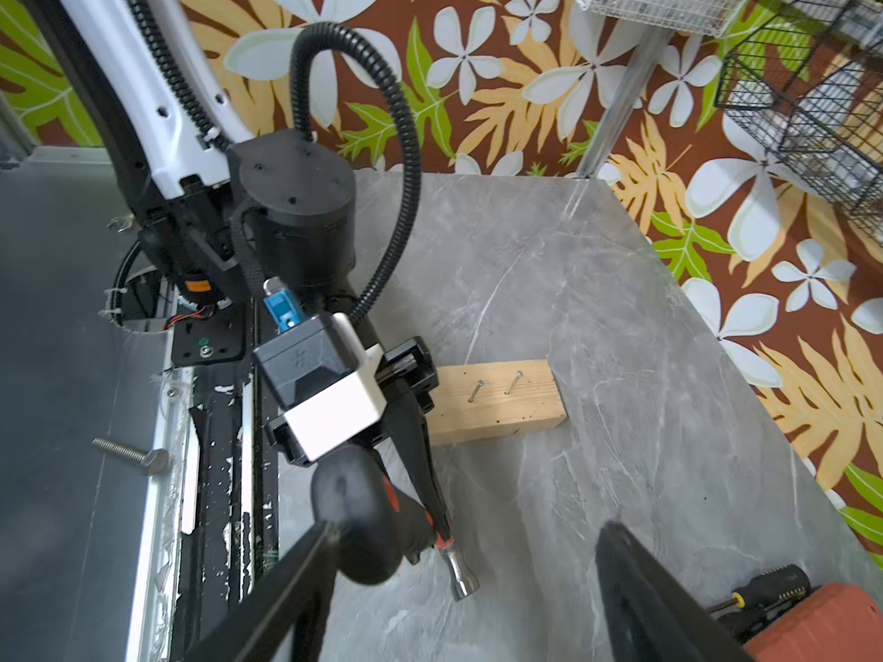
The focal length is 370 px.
(1) With 20 cm more along my pointing direction, would I still be short of the wooden block at pixel (528,410)?
1: No
2: Yes
Solution: 2: Yes
(2) Relative to the hand, does the wooden block at pixel (528,410) fall on the left or right?
1: left
2: right
Solution: 2: right
